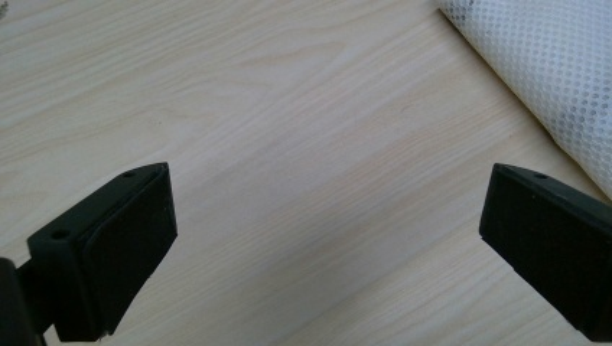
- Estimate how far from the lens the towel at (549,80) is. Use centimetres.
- 17.8 centimeters.
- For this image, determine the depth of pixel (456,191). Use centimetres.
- Roughly 17.7 centimeters from the viewpoint.
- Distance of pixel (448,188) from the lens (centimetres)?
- Close to 17.7 centimeters.
